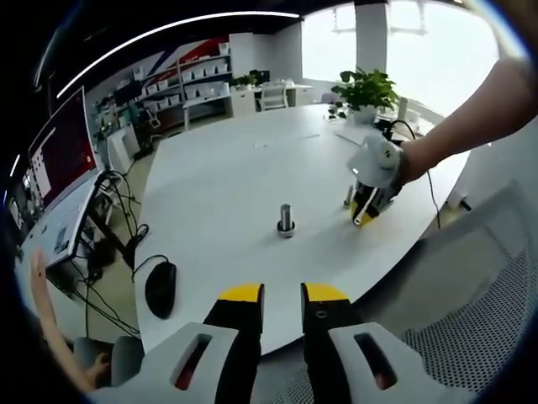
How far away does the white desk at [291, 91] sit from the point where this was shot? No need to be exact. Around 3057 mm
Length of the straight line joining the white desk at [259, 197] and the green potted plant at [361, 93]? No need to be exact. Around 904 mm
